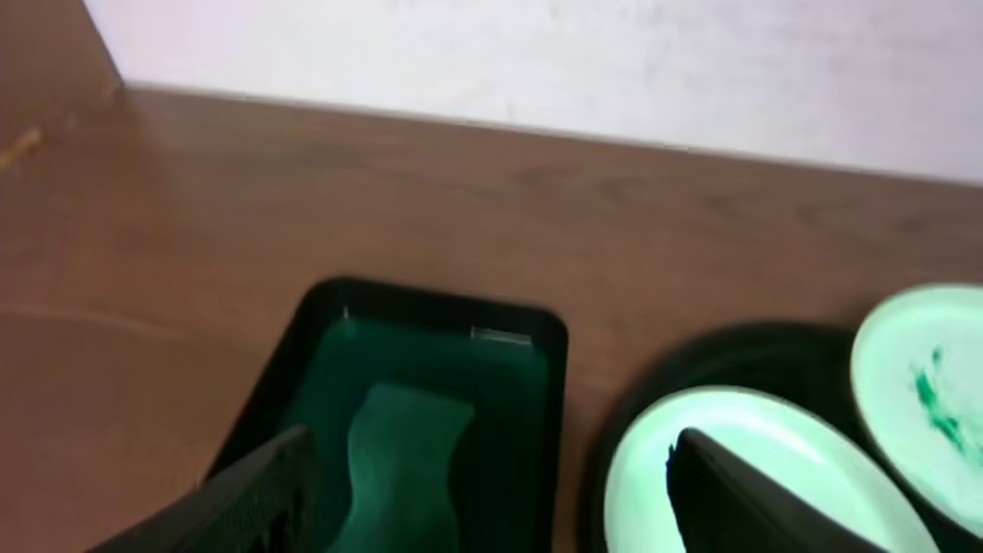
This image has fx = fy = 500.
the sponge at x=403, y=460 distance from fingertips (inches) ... 9
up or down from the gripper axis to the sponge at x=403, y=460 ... down
